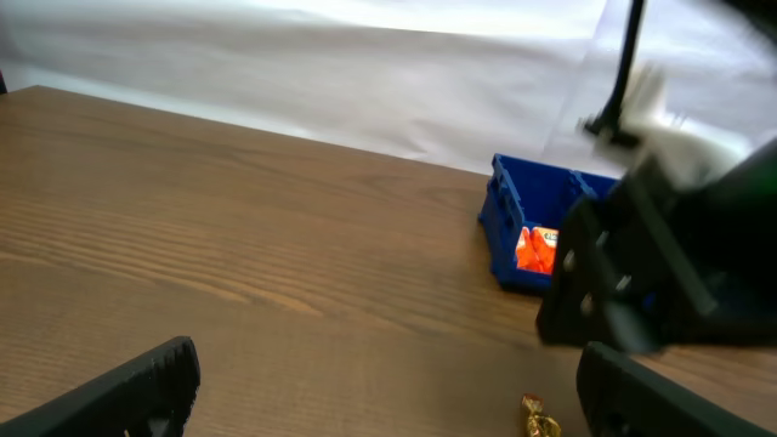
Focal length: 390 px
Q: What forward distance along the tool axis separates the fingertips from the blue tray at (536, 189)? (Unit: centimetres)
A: 38.7 centimetres.
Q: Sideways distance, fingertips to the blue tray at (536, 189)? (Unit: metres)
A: 0.166 metres to the right.
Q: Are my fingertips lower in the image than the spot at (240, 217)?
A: Yes.
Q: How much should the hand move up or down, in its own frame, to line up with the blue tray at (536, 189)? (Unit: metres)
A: 0.109 metres down.
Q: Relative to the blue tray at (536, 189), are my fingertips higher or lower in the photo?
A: Lower.
